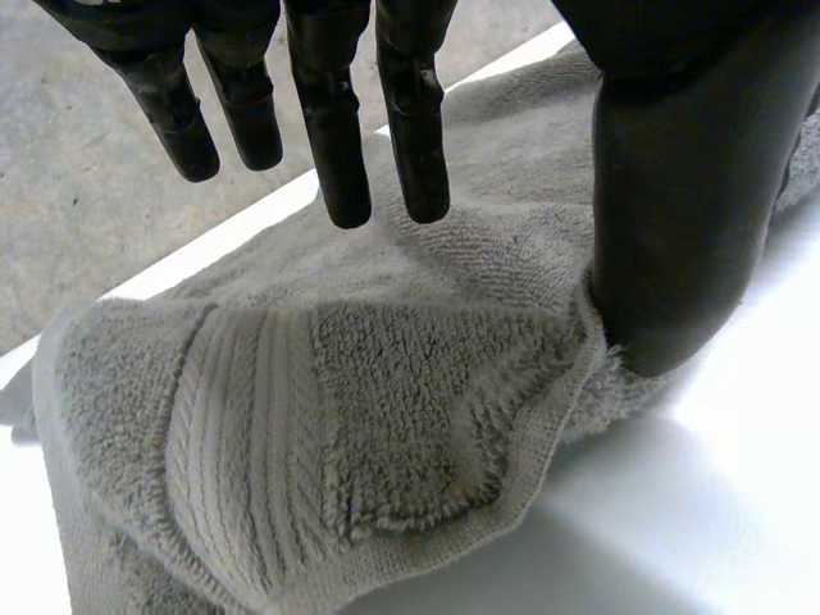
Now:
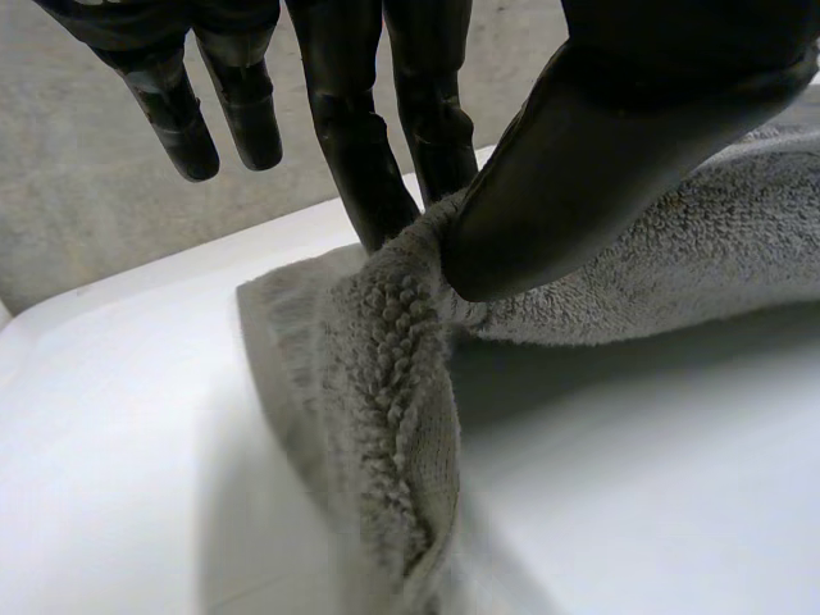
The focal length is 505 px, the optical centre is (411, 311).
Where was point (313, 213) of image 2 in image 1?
[150, 273]
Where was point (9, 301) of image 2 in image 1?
out of view
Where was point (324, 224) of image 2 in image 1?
[161, 283]
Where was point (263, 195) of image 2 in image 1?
[87, 268]
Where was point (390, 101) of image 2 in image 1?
hidden
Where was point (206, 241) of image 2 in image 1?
[32, 336]
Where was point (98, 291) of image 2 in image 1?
out of view
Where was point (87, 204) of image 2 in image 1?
out of view
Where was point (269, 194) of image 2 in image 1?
[95, 265]
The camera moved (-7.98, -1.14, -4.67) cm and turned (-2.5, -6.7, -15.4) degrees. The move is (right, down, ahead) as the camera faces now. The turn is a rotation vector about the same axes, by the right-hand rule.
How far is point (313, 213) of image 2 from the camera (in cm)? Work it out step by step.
Same point in image 1: (150, 273)
Lens distortion: small
Corrected for the turn = (150, 273) rotated by (2.5, 6.7, 15.4) degrees = (240, 196)
Disparity in x = 240 - 313 = -73 px
Pixels from centre = 240 - 411 = -171 px
Depth = (focal length * move right - pixels from centre * move ahead) / disparity = (505 * (-7.98) - (-171) * (-4.67)) / (-73) = (-4029.9 - 798.57) / (-73) = -4828.47 / (-73) = 66.1 cm
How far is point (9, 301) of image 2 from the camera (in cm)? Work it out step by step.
Same point in image 1: out of view, so can't triangulate
Estimated depth ~ 58.9 cm
